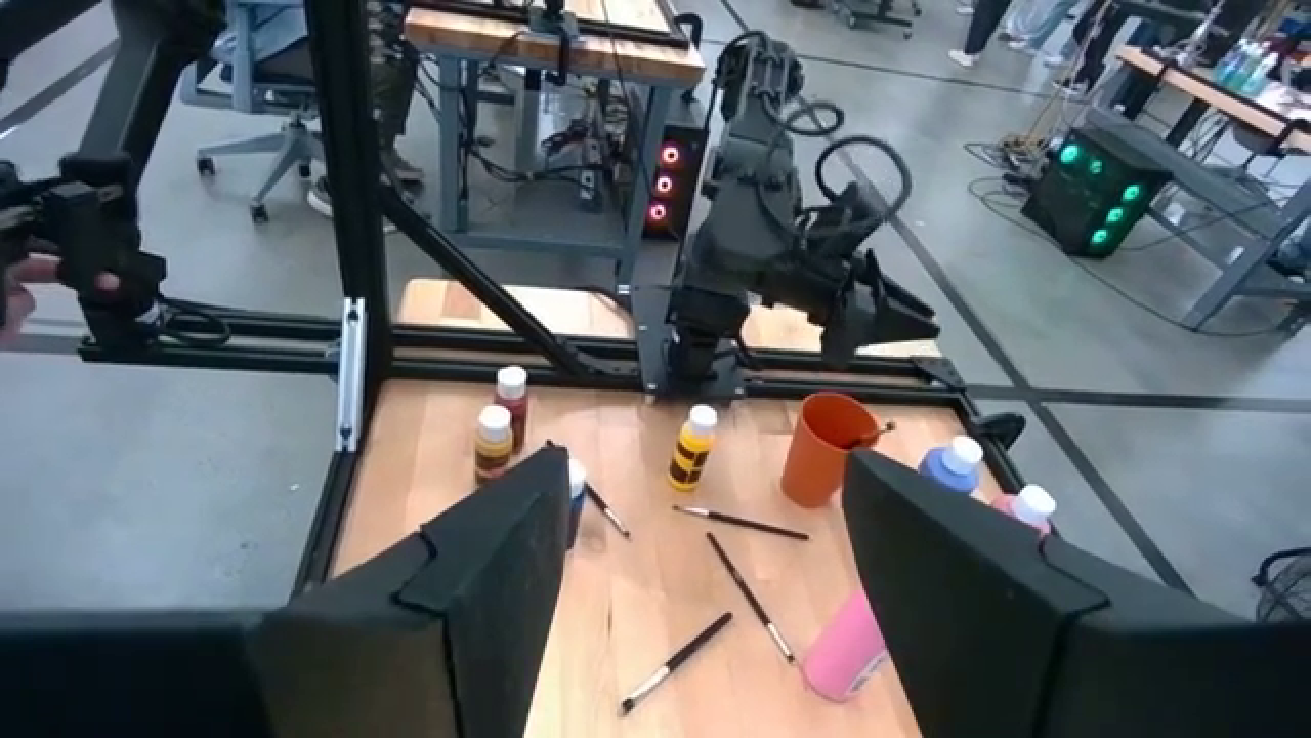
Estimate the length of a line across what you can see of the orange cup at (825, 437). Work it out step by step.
Physical size ≈ 12.1 cm
Edge pixels: (783, 490), (855, 401)
Apparent size = sqrt((855 - 783)^2 + (490 - 401)^2) = 114 px
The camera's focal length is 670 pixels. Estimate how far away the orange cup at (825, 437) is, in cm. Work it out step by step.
Distance = focal length * physical size / apparent size = 670 * 12.1 / 114 = 71.1 cm
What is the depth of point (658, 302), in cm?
88.8
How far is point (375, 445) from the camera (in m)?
0.670
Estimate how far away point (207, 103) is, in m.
2.124
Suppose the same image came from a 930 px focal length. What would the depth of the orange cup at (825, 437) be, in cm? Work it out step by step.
Distance = focal length * physical size / apparent size = 930 * 12.1 / 114 = 98.7 cm
